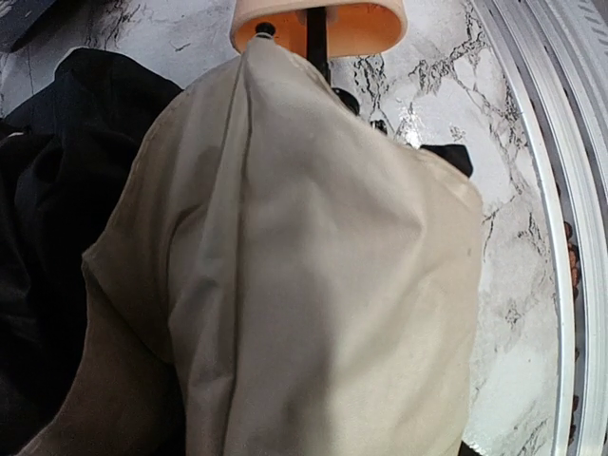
As far as I can tell, the thin black shaft near (315, 39) is 7.7 cm from the camera.
Along the camera's viewing axis, the surface at (451, 94) is 11.7 cm out.
The umbrella near (313, 286) is at a depth of 3.8 cm.
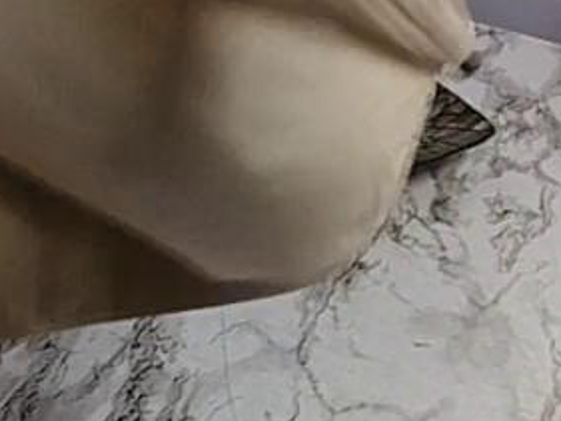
As far as I can tell, the surface at (454, 300) is 33.2 cm from the camera.
Along the camera's viewing axis, the surface at (552, 66) is 54.5 cm out.
The surface at (556, 264) is at a depth of 35.5 cm.
